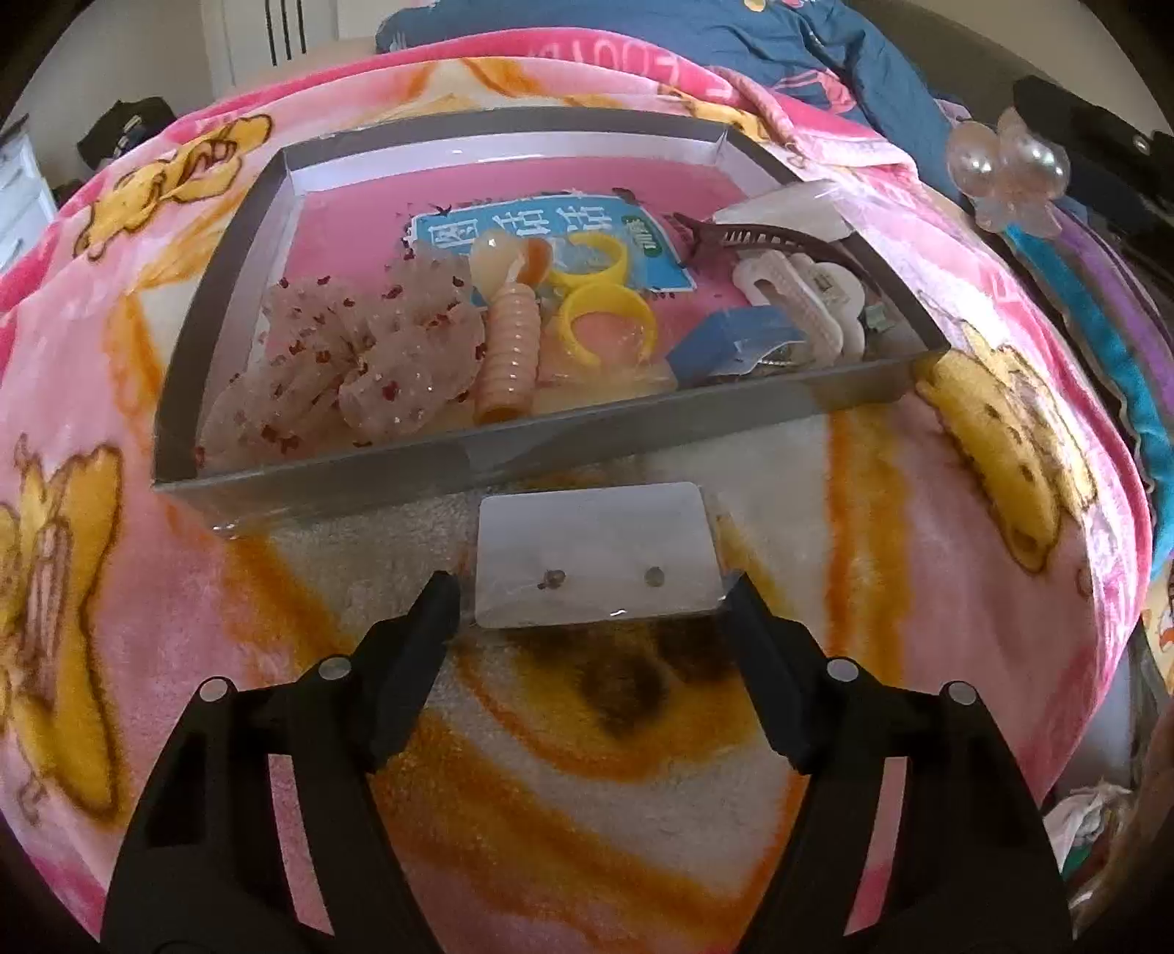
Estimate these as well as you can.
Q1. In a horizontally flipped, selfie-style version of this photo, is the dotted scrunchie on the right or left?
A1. right

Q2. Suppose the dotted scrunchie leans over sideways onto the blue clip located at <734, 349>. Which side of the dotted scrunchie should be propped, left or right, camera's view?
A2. right

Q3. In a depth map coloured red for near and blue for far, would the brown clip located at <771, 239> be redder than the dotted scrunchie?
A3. no

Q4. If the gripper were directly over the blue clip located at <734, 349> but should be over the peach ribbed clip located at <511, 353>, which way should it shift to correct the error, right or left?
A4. left

